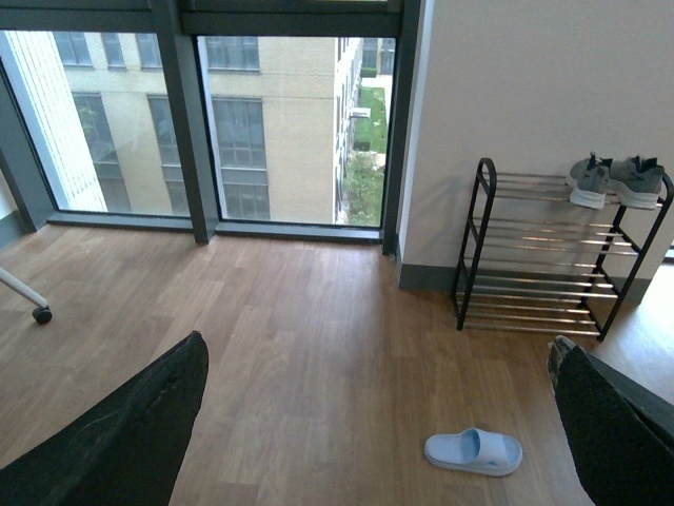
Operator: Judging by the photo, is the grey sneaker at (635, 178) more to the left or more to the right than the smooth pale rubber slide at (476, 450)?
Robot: Right.
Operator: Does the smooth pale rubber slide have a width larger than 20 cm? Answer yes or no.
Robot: No.
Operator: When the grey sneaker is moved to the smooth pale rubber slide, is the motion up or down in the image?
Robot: Down.
